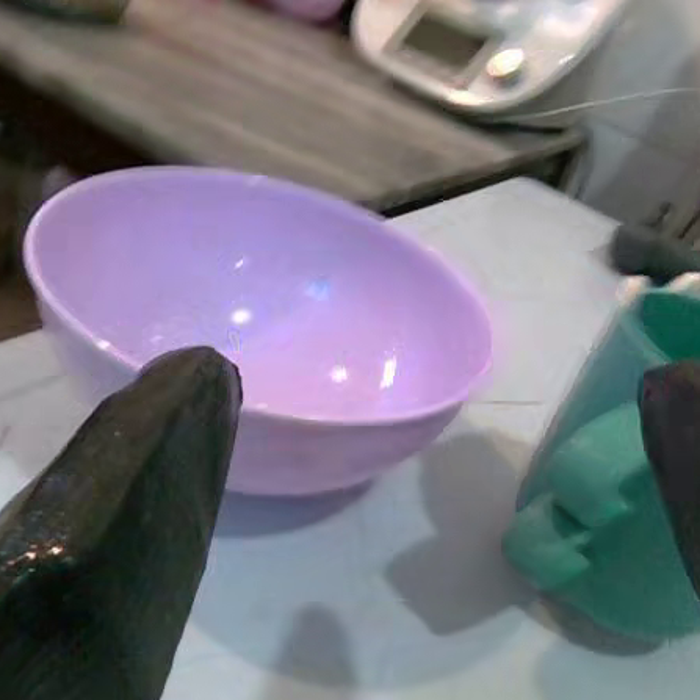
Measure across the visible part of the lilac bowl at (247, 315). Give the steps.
Physical size ~ 13.2 cm
Endpoints: (58, 194), (435, 437)
Size in pixels = sqrt((435 - 58)**2 + (437 - 194)**2) = 449 px
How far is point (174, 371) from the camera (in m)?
0.083
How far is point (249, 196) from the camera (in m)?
0.246
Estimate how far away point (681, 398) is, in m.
0.087
